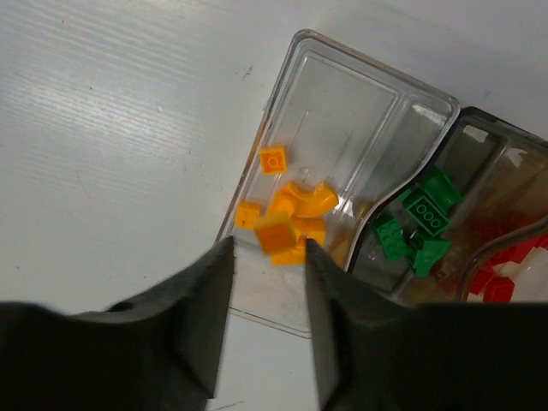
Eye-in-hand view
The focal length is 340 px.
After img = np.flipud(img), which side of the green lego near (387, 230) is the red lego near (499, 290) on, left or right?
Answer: right
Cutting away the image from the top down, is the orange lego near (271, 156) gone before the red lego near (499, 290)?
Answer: yes
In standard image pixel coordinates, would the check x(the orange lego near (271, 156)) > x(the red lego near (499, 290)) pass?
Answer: no
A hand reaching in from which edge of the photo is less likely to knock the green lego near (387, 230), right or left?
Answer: left
